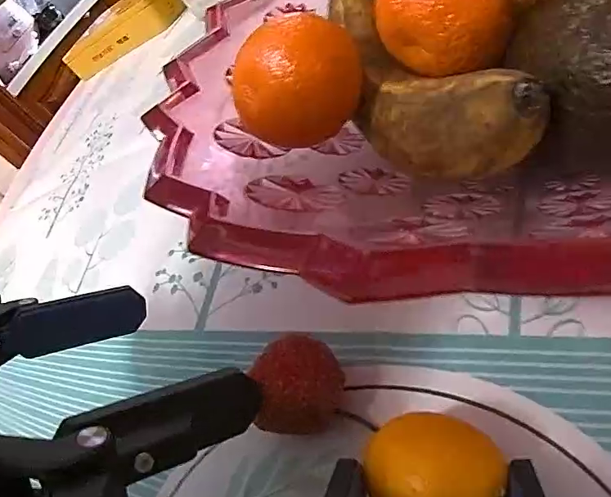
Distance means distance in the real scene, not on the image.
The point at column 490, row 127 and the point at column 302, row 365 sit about 7.9 centimeters from each other.
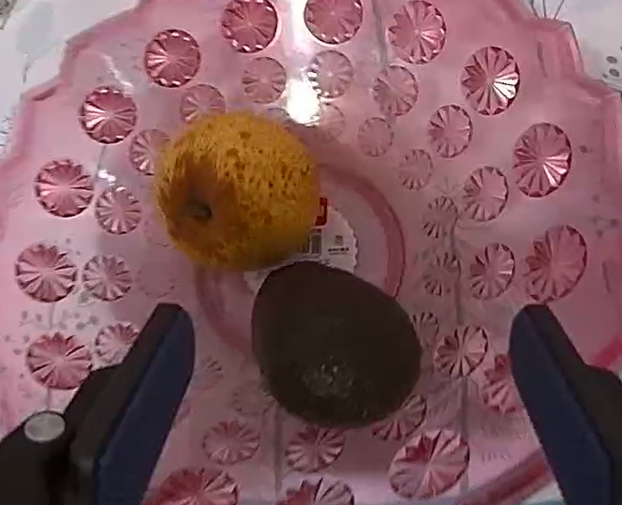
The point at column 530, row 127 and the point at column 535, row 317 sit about 13.2 centimeters from each other.
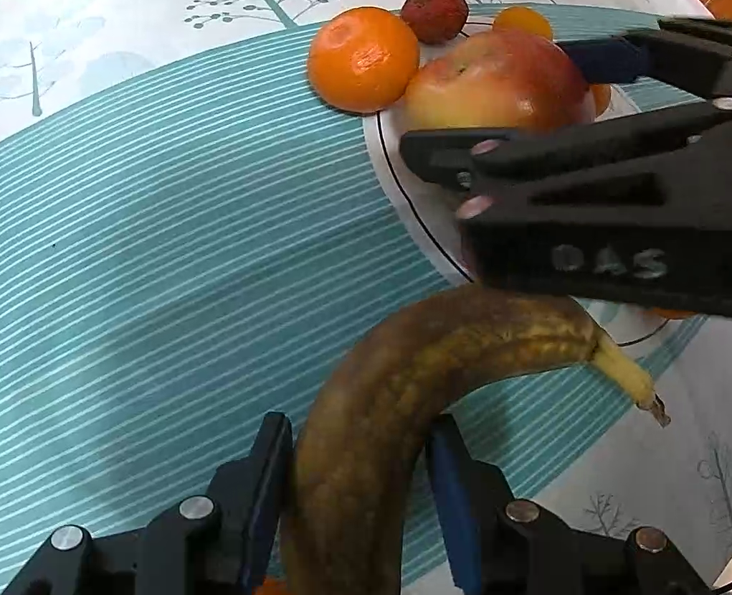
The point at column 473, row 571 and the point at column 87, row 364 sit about 12.8 centimeters from each other.
